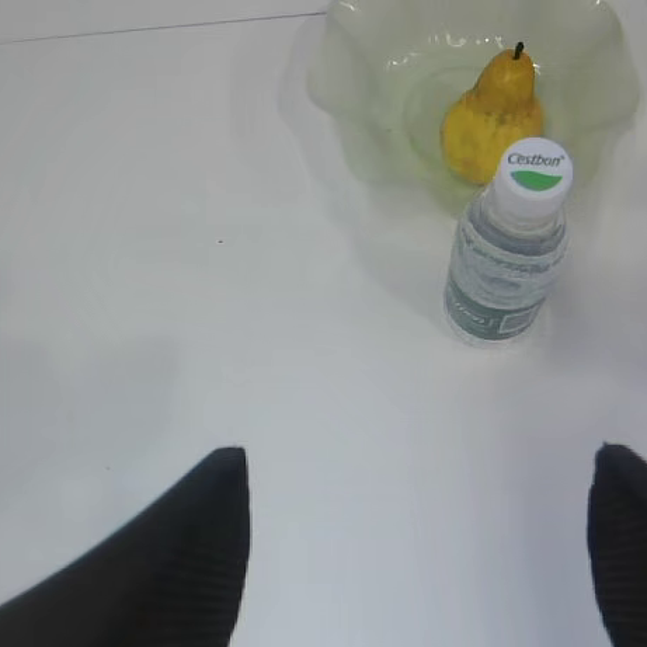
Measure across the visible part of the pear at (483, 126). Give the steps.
True size: about 7.7 cm
Edge pixels: (445, 161), (535, 79)
Size in the image = sqrt((535 - 445)^2 + (161 - 79)^2) = 122 px
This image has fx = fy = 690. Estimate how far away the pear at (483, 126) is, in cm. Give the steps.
Depth = focal length * true size / size in the image = 690 * 7.7 / 122 = 43.5 cm
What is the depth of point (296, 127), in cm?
50.8
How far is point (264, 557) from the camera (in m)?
0.404
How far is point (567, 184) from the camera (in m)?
0.291
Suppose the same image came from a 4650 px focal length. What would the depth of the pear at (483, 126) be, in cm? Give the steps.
Depth = focal length * true size / size in the image = 4650 * 7.7 / 122 = 293.5 cm
